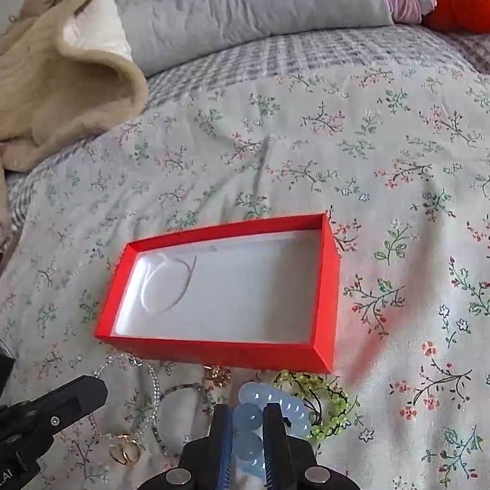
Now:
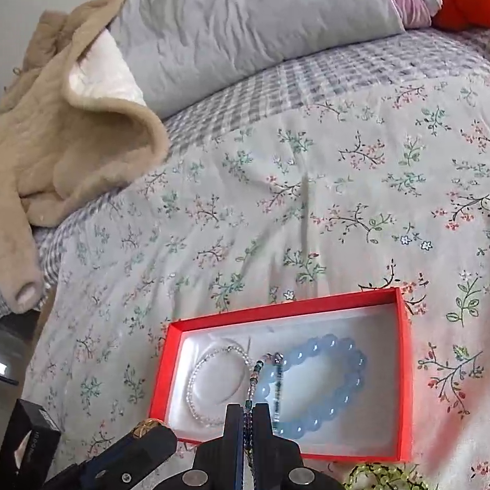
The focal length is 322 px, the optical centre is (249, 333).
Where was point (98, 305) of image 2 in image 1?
[62, 239]
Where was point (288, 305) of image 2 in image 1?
[231, 226]
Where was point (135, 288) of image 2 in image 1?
[99, 223]
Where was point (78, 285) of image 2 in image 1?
[45, 224]
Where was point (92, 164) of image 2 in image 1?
[72, 113]
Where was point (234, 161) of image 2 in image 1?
[205, 117]
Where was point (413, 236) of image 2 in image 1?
[353, 189]
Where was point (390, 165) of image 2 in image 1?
[346, 134]
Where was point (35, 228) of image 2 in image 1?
[8, 173]
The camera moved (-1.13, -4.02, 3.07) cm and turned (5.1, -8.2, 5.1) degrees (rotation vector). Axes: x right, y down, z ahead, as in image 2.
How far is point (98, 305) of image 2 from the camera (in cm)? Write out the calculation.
Match in image 1: (62, 239)
Lens distortion: too large to triangulate
Estimated depth ~ 44.8 cm
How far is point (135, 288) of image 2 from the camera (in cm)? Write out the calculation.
Match in image 1: (99, 223)
Lens distortion: too large to triangulate
Estimated depth ~ 41.7 cm
